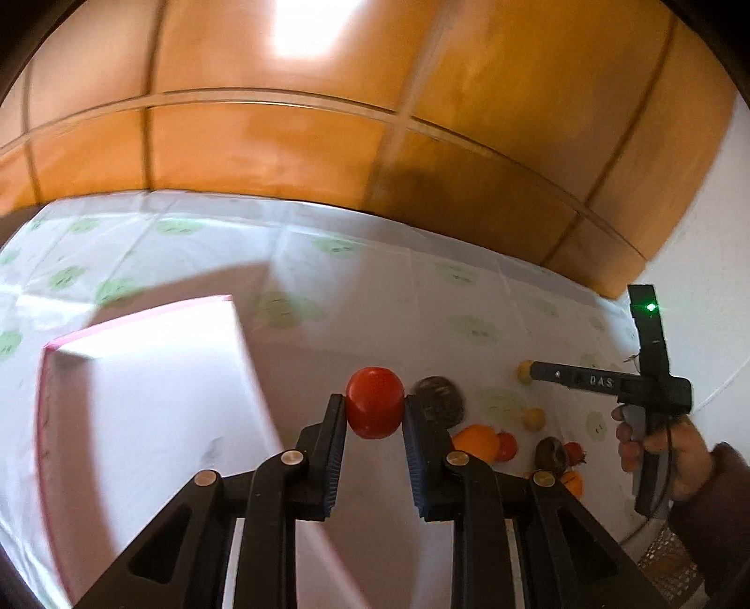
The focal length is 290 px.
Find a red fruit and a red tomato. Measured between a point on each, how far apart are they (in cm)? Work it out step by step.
Red fruit: at (509, 447), depth: about 21.2 cm
Red tomato: at (373, 389), depth: about 11.6 cm
Difference in the image plane: about 14.1 cm
Depth difference = 21.2 - 11.6 = 9.6 cm
Straight-line distance = sqrt(difference in the image plane^2 + depth difference^2) = sqrt(14.1^2 + 9.6^2) = 17.1 cm
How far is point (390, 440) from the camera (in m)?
0.208
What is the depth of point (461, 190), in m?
0.400
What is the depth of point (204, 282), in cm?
24.4
